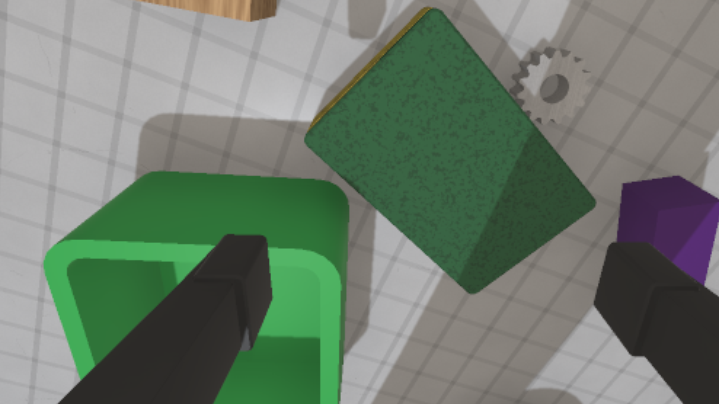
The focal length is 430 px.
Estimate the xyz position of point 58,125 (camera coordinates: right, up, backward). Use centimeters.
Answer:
(-13.3, 3.4, -20.1)

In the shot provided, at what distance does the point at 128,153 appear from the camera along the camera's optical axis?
206 millimetres

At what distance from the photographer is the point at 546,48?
0.18m

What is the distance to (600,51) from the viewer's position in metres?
0.18

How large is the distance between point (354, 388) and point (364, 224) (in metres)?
0.12

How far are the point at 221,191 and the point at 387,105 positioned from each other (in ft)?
0.27

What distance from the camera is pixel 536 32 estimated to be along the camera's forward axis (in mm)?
176

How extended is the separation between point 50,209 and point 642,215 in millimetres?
283

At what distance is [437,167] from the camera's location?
174 millimetres

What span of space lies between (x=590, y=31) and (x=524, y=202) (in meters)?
0.08

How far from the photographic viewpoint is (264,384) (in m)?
0.24

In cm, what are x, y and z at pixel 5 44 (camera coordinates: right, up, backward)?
(-14.4, 6.5, -18.7)

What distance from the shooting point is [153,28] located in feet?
0.59

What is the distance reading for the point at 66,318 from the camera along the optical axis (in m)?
0.17

